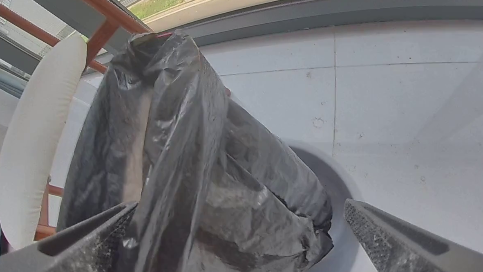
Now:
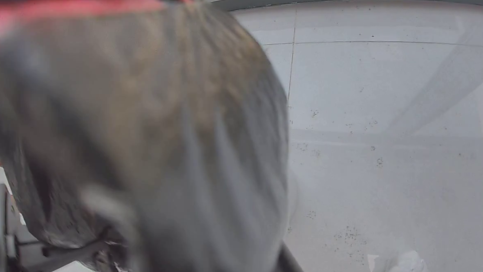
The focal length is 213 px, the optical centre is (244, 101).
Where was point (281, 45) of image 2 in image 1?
[323, 68]
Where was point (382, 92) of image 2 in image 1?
[422, 112]
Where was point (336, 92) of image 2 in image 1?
[380, 114]
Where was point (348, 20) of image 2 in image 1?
[386, 43]
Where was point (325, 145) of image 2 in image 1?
[372, 166]
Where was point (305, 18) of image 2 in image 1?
[344, 41]
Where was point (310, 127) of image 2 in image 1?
[358, 148]
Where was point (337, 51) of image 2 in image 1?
[378, 74]
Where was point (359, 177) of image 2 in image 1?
[405, 194]
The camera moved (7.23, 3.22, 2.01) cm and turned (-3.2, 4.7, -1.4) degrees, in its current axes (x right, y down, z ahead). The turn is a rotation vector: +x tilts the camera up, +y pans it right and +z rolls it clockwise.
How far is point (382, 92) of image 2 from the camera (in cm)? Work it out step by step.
In image 1: (422, 112)
Lens distortion: too large to triangulate
Estimated depth ≈ 40.2 cm
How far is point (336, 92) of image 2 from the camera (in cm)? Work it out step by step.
In image 1: (380, 114)
Lens distortion: too large to triangulate
Estimated depth ≈ 44.0 cm
